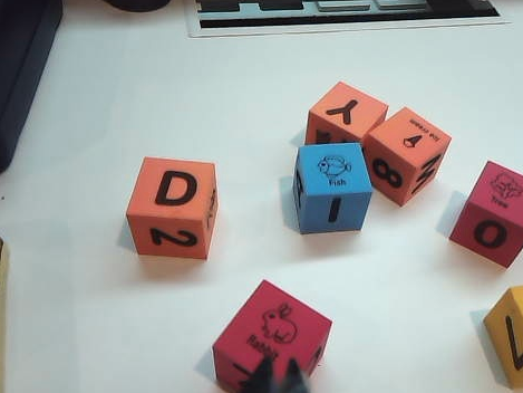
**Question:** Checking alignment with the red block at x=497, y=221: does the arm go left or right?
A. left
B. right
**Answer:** B

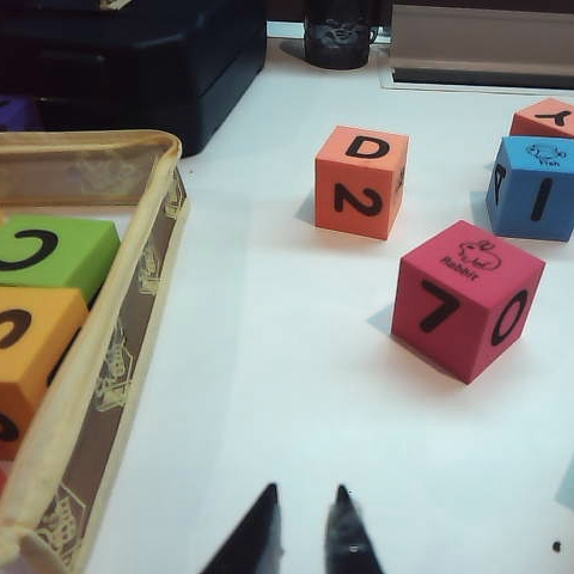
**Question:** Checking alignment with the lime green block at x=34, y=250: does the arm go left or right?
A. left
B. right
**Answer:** A

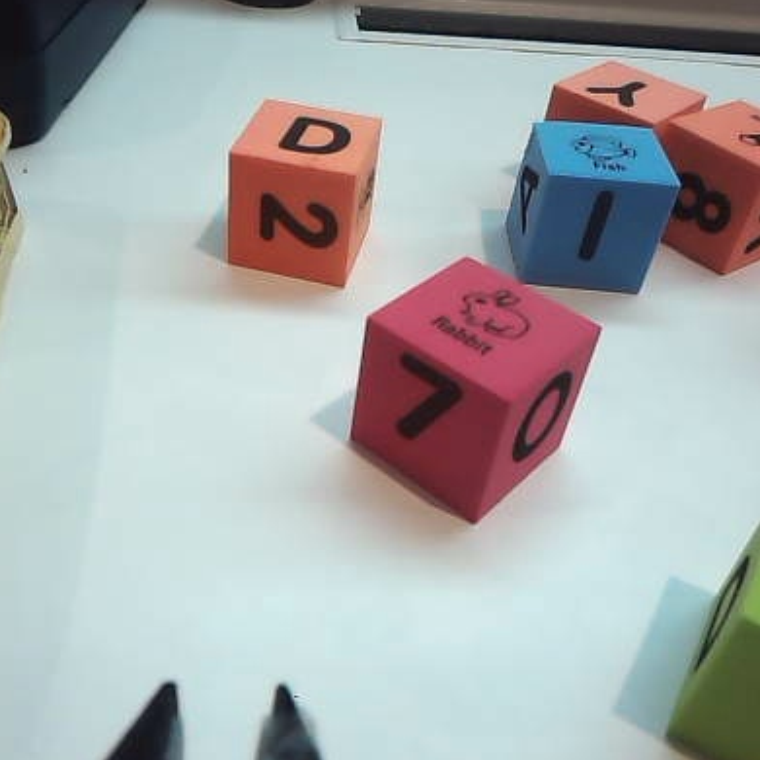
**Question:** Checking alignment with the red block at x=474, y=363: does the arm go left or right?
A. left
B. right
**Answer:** B

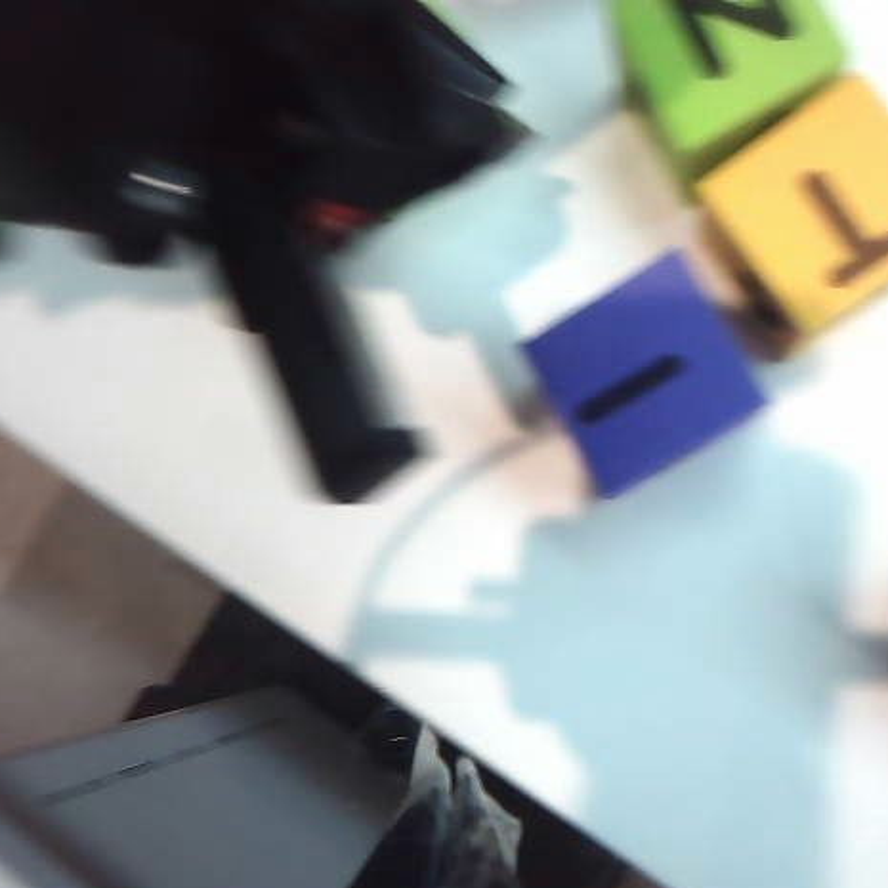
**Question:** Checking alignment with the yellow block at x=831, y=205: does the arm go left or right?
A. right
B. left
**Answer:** A

